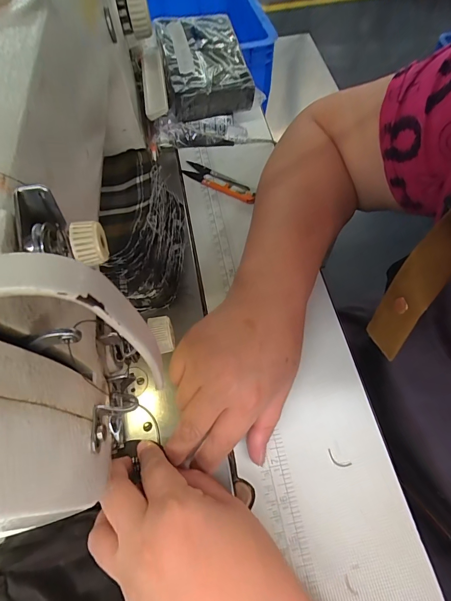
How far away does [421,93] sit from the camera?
0.261 m

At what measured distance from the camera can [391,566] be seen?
242mm

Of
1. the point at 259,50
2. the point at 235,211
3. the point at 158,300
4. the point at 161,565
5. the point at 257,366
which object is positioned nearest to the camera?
the point at 161,565

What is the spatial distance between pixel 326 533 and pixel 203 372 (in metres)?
0.147

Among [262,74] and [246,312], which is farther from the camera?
[262,74]

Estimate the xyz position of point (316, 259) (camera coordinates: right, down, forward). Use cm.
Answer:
(7.7, -3.5, 29.7)

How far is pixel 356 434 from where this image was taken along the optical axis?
0.283 m

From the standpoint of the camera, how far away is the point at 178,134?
42.4cm

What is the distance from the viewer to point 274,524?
0.257 metres

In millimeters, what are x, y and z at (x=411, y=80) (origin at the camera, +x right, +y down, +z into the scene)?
(145, -171, 275)

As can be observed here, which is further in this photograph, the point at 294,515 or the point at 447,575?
the point at 447,575

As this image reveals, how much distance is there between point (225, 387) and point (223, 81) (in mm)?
342

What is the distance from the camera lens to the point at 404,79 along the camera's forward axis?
0.281m

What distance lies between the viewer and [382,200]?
0.344 metres

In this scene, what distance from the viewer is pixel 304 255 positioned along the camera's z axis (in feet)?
0.943

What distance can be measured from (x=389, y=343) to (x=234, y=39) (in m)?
0.410

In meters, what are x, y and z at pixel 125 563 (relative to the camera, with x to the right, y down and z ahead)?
(-0.054, 0.144, 0.193)

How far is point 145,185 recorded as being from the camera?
31.1cm

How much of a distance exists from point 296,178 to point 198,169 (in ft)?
0.471

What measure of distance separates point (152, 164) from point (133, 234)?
0.241 feet

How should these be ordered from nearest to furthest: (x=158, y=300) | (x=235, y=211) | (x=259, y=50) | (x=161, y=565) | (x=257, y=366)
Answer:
(x=161, y=565), (x=257, y=366), (x=158, y=300), (x=235, y=211), (x=259, y=50)

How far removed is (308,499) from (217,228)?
0.868 feet
